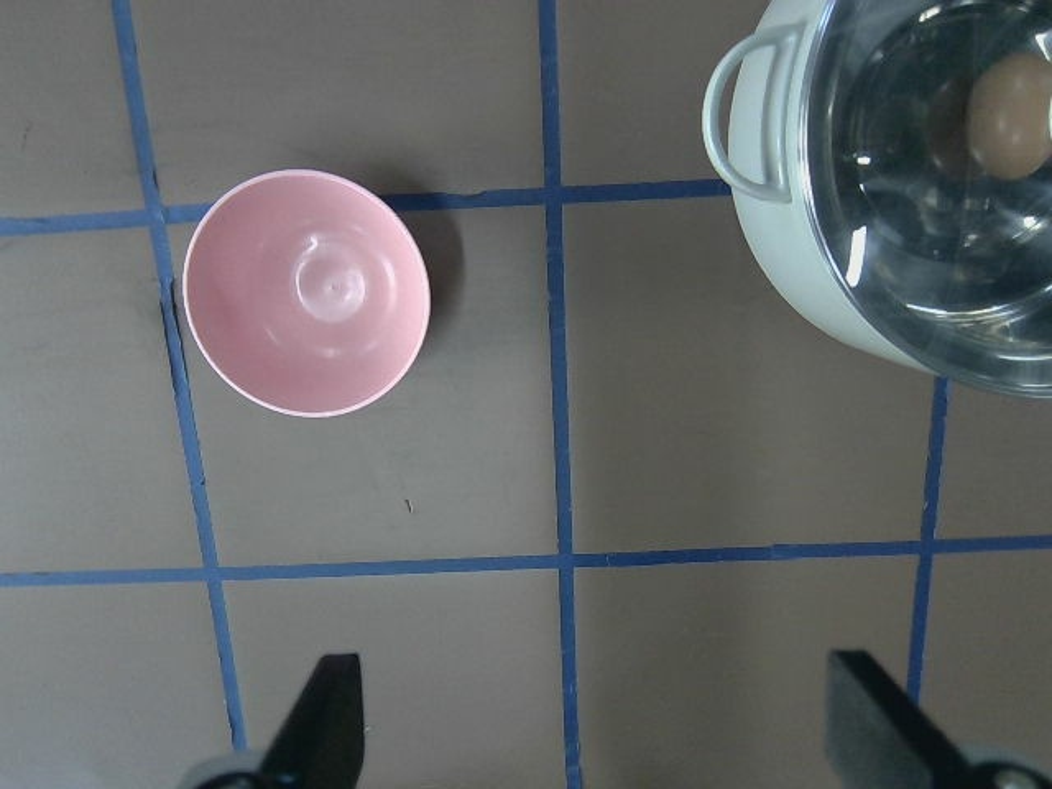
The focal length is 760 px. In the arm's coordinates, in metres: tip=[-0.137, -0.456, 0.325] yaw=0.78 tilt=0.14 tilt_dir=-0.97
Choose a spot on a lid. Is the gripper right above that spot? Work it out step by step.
Lid: pixel (926, 148)
Spot straight below the gripper: (562, 365)
Gap right in the image ≈ 0.186 m
Gap up in the image ≈ 0.124 m
Image right, in the arm's axes = (cos(yaw), sin(yaw)) = (cos(0.78), sin(0.78)) = (0.711, 0.703)
Image up, in the arm's axes = (-sin(yaw), cos(yaw)) = (-0.703, 0.711)
Move = gap right · image right + gap up · image up = 0.186 · (0.711, 0.703) + 0.124 · (-0.703, 0.711) = (0.045, 0.219) m
New position = tip + move = (-0.137, -0.456) + (0.045, 0.219) = (-0.092, -0.237) m
Distance to move = √(0.045² + 0.219²) = 0.224 m
Lined up (within 0.02 m)? 0.224 ≥ 0.02, so no
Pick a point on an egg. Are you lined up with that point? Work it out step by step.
Egg: pixel (1010, 106)
Spot straight below the gripper: (562, 365)
Gap right in the image ≈ 0.213 m
Gap up in the image ≈ 0.142 m
Image right, in the arm's axes = (cos(yaw), sin(yaw)) = (cos(0.78), sin(0.78)) = (0.711, 0.703)
Image up, in the arm's axes = (-sin(yaw), cos(yaw)) = (-0.703, 0.711)
Move = gap right · image right + gap up · image up = 0.213 · (0.711, 0.703) + 0.142 · (-0.703, 0.711) = (0.052, 0.251) m
New position = tip + move = (-0.137, -0.456) + (0.052, 0.251) = (-0.085, -0.205) m
Distance to move = √(0.052² + 0.251²) = 0.256 m
Lined up (within 0.02 m)? 0.256 ≥ 0.02, so no
